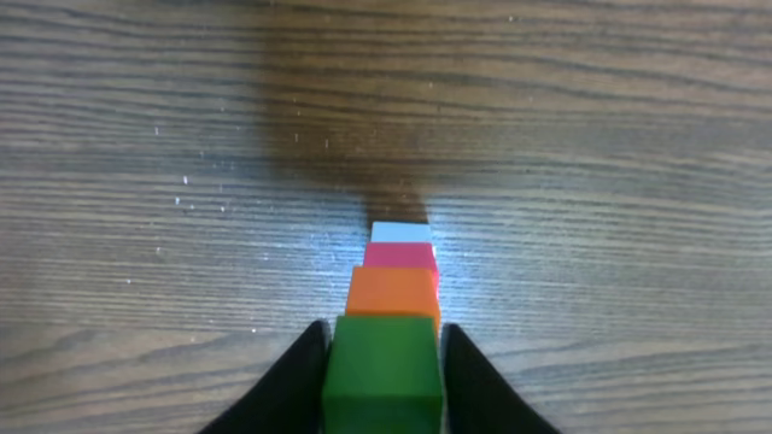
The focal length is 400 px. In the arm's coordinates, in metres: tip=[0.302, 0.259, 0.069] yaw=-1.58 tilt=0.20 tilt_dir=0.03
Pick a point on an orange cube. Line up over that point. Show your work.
Orange cube: pixel (390, 291)
Going straight down, the gripper lands at: (385, 342)
Gap right in the picture ≈ 0.001 m
Gap up in the picture ≈ 0.006 m
Picture right, in the arm's axes = (cos(yaw), sin(yaw)) = (cos(-1.58), sin(-1.58)) = (-0.009, -1.000)
Picture up, in the arm's axes = (-sin(yaw), cos(yaw)) = (1.000, -0.009)
Move = gap right · picture right + gap up · picture up = 0.001 · (-0.009, -1.000) + 0.006 · (1.000, -0.009) = (0.006, -0.001) m
Goal = tip + move = (0.302, 0.259) + (0.006, -0.001) = (0.308, 0.258) m
Length of the move = √(0.006² + (-0.001)²) = 0.006 m
Lined up already (within 0.02 m)? 0.006 < 0.02, so yes
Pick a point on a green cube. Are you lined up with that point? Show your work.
Green cube: pixel (381, 393)
Going straight down, the gripper lands at: (385, 342)
Gap right in the picture ≈ 0.000 m
Gap up in the picture ≈ 0.007 m (measured parallel to the ground, though from here the point appears below the landing spot)
Picture right, in the arm's axes = (cos(yaw), sin(yaw)) = (cos(-1.58), sin(-1.58)) = (-0.009, -1.000)
Picture up, in the arm's axes = (-sin(yaw), cos(yaw)) = (1.000, -0.009)
Move = gap right · picture right + gap up · picture up = 0.000 · (-0.009, -1.000) + 0.007 · (1.000, -0.009) = (0.007, 0.000) m
Goal = tip + move = (0.302, 0.259) + (0.007, 0.000) = (0.309, 0.259) m
Length of the move = √(0.007² + 0.000²) = 0.007 m
Lined up (within 0.02 m)? 0.007 < 0.02, so yes
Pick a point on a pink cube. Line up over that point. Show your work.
Pink cube: pixel (398, 254)
Going straight down, the gripper lands at: (385, 342)
Gap right in the picture ≈ 0.004 m
Gap up in the picture ≈ 0.005 m
Picture right, in the arm's axes = (cos(yaw), sin(yaw)) = (cos(-1.58), sin(-1.58)) = (-0.009, -1.000)
Picture up, in the arm's axes = (-sin(yaw), cos(yaw)) = (1.000, -0.009)
Move = gap right · picture right + gap up · picture up = 0.004 · (-0.009, -1.000) + 0.005 · (1.000, -0.009) = (0.005, -0.004) m
Goal = tip + move = (0.302, 0.259) + (0.005, -0.004) = (0.307, 0.255) m
Length of the move = √(0.005² + (-0.004)²) = 0.006 m
Lined up already (within 0.02 m)? 0.006 < 0.02, so yes
